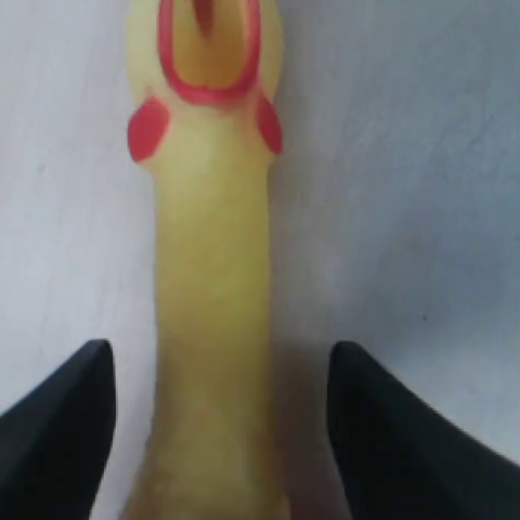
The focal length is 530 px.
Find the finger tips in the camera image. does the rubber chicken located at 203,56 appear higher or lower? The rubber chicken located at 203,56 is higher in the camera image.
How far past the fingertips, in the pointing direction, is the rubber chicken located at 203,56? Looks like 0.013 meters.
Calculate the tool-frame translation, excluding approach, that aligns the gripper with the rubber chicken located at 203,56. Shift 0.005 meters left and 0.068 meters up.
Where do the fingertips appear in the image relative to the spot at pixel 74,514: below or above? In the image, the fingertips are above the spot at pixel 74,514.
